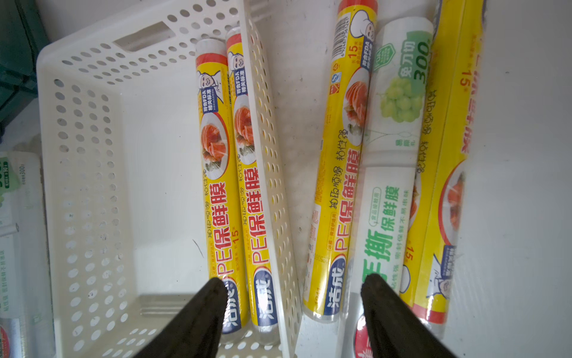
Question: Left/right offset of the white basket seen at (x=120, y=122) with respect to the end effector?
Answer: 24.5 cm to the left.

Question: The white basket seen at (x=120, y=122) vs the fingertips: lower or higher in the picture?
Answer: Higher.

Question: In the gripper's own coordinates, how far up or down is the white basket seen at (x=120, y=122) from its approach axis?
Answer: 2.4 cm up.

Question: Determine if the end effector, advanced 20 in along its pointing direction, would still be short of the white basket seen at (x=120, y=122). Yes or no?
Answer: No.

